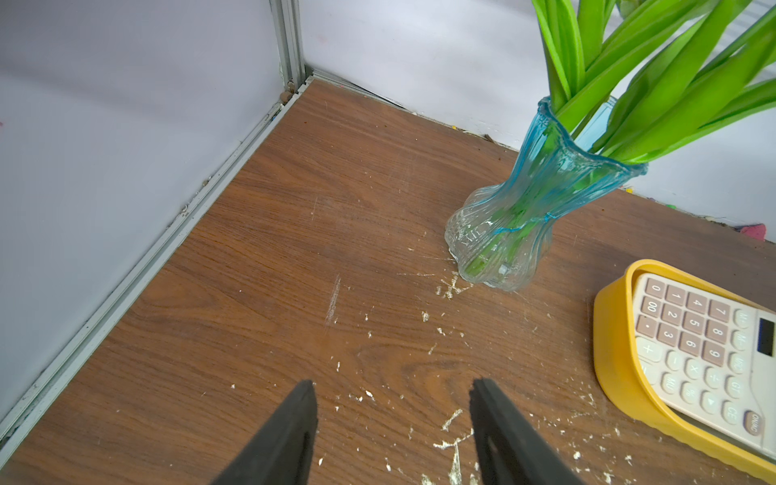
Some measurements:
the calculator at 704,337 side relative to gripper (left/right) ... right
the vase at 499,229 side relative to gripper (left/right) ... right
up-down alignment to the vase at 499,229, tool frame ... down 3 cm
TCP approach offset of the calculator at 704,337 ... 15 cm
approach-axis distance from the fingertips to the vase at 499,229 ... 18 cm
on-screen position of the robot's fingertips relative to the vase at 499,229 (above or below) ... below
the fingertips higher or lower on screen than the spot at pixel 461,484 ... higher
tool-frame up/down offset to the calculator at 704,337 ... down 12 cm
